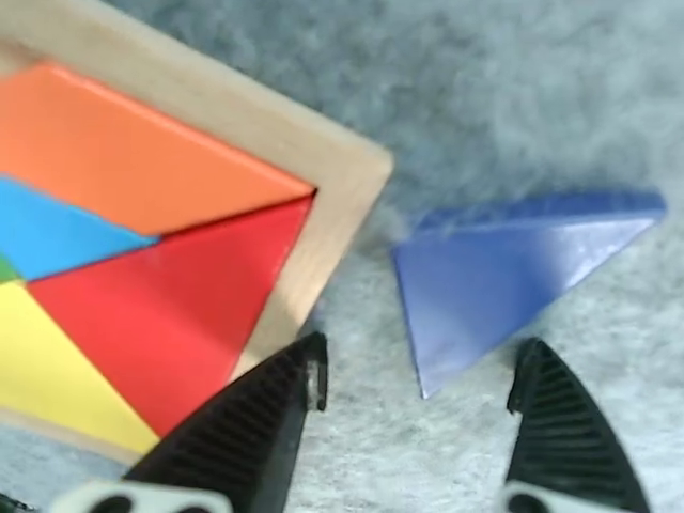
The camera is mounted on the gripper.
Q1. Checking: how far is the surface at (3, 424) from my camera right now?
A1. 16.0 centimetres

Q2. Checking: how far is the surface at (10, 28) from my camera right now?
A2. 7.5 centimetres

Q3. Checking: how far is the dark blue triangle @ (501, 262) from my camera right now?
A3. 9.3 centimetres

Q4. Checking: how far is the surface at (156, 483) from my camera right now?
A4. 7.6 centimetres

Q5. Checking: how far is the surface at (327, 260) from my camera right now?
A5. 9.3 centimetres

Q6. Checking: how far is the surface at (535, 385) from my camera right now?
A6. 9.8 centimetres

